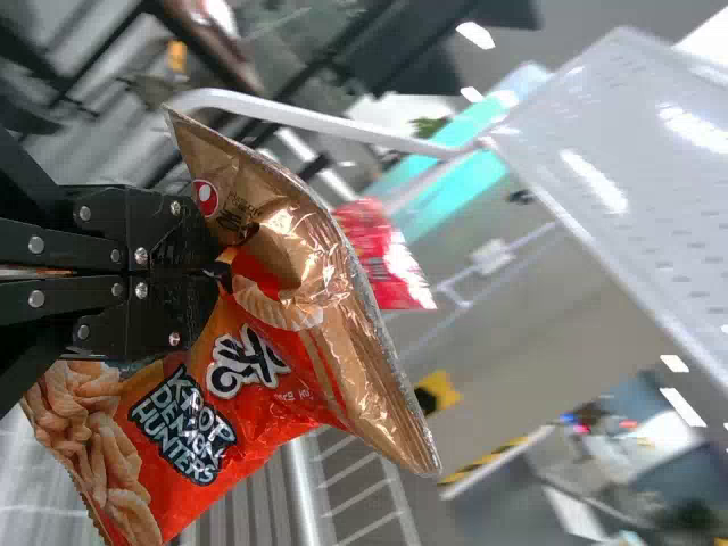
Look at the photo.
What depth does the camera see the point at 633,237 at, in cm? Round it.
36 centimetres.
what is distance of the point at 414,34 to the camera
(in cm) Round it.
156 centimetres.
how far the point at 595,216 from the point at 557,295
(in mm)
1243 millimetres.
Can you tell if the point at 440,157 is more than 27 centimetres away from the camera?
Yes.
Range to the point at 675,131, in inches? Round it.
15 inches.
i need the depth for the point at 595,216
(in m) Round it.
0.39 metres.
